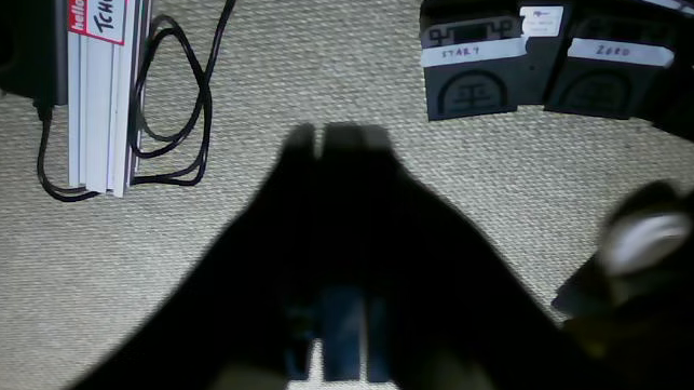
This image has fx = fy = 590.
Need the closer of point column 293, row 19 and point column 250, row 161 to the camera. -> It looks like point column 293, row 19 is nearer.
Estimate the distance between the camera and point column 89, row 265. Give it in cm. -> The camera is 79.7 cm from point column 89, row 265.
depth from camera for point column 227, row 212
Give it in cm. -> 73.7 cm or so.
